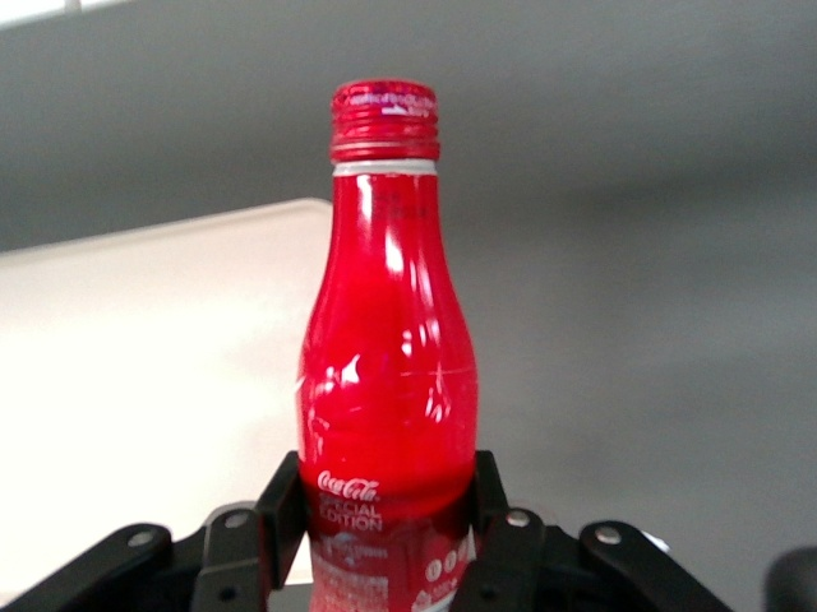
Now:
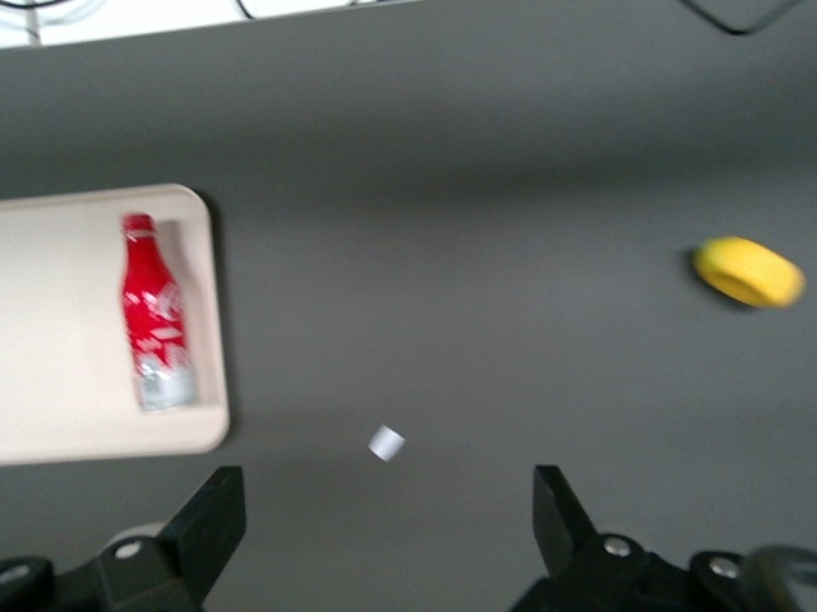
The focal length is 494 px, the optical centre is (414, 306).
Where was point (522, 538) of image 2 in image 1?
out of view
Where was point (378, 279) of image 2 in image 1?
[640, 319]
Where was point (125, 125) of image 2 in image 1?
[228, 110]
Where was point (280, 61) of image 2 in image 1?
out of view
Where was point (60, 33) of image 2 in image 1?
out of view
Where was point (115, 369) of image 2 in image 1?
[249, 465]
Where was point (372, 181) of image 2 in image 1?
[623, 165]
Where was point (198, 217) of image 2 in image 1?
hidden
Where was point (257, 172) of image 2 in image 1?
hidden
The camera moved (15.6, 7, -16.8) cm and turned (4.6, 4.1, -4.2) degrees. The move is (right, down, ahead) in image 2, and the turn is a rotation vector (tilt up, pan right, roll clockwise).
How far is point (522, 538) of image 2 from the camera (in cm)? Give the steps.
Same point in image 1: out of view, so can't triangulate
Depth by eye ≈ 48.6 cm
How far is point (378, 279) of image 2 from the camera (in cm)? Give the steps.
Same point in image 1: (640, 319)
Lens distortion: small
With the camera's turn undone = (640, 319) rotated by (-4.6, -4.1, 4.2) degrees = (597, 373)
Disparity in x = 597 - 378 = 219 px
Pixels from centre = 597 - 414 = 183 px
Depth = (focal length * move right - pixels from centre * move ahead) / disparity = (494 * 15.6 - 183 * (-16.8)) / 219 = (7706.4 - (-3074.4)) / 219 = 10780.8 / 219 = 49.2 cm
